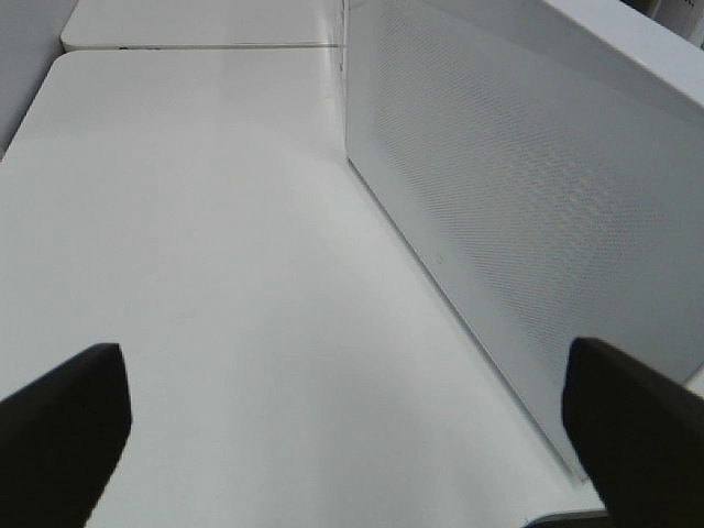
Given pixel <440, 386> and pixel <427, 509>, return the one closer to the camera.
Pixel <427, 509>
How far back from the lens is pixel <403, 128>?
Approx. 17.3 in
Which is closer to where the photo was taken from, pixel <667, 507> or pixel <288, 128>?
Pixel <667, 507>
